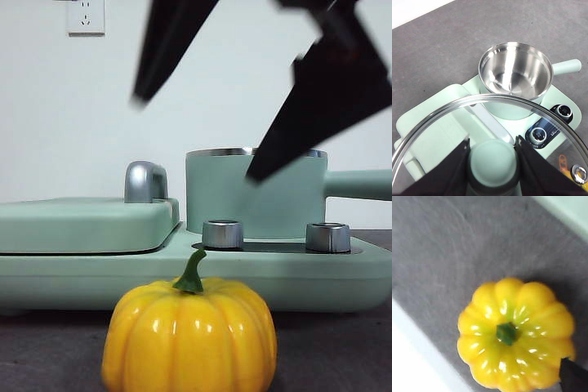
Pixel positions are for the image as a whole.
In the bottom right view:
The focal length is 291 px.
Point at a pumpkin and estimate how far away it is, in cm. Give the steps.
Location: (515, 335)
Edge pixels: (459, 336), (570, 336)
Apparent size = 570 - 459 = 111 px
True size ≈ 7.2 cm
Distance = focal length × true size / apparent size = 291 × 7.2 / 111 = 18.9 cm
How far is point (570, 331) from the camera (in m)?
0.18
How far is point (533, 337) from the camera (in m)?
0.18
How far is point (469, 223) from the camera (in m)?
0.26
